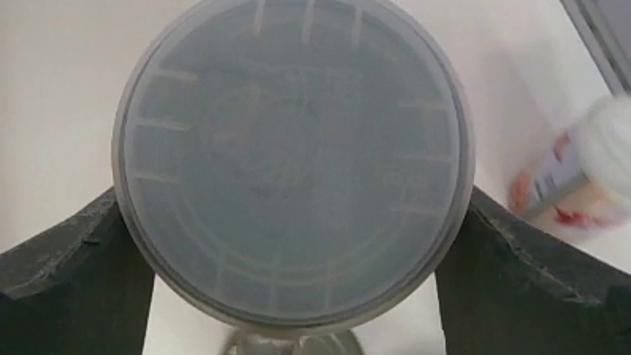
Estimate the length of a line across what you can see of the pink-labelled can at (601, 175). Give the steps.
Real size ≈ 6.5 cm
Edge pixels: (578, 121), (622, 223)
Apparent size = √((622 − 578)² + (223 − 121)²) = 111 px
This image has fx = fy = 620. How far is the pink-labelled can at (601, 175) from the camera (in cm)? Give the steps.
Depth = focal length × real size / apparent size = 620 × 6.5 / 111 = 36.3 cm
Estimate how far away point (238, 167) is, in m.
0.112
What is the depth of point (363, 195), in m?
0.112
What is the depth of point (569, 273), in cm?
8.6
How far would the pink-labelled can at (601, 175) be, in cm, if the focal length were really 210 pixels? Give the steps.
Depth = focal length × real size / apparent size = 210 × 6.5 / 111 = 12.3 cm
